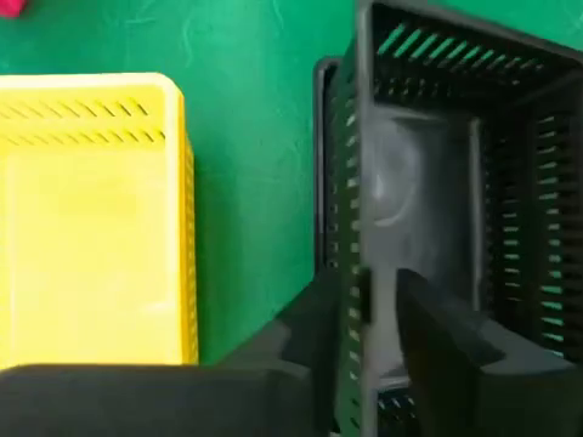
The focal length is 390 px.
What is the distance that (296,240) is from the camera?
203 millimetres

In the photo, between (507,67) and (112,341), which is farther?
(112,341)

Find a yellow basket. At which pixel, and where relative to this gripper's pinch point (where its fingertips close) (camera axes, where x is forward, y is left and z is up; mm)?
(63, 219), offset (96, 132, 20)

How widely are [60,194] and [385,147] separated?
0.160 meters

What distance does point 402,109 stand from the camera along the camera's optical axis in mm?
182

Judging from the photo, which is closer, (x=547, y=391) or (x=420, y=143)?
(x=547, y=391)

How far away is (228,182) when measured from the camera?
0.680 feet

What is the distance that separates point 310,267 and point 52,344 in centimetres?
12.9

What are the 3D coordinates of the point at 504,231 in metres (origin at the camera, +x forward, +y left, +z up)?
(0.175, -0.100, -0.006)

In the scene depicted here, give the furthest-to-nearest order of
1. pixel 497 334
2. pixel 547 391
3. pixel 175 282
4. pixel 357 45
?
1. pixel 175 282
2. pixel 357 45
3. pixel 497 334
4. pixel 547 391

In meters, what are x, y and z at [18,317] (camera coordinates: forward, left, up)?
(0.201, 0.129, -0.047)

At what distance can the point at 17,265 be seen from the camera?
201 mm

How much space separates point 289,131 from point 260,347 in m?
0.156

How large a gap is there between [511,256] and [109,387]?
0.177 m

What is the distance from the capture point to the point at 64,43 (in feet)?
0.699

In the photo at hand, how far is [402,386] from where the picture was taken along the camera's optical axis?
17.4 cm

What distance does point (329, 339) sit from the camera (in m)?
0.078

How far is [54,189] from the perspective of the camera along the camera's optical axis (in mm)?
204
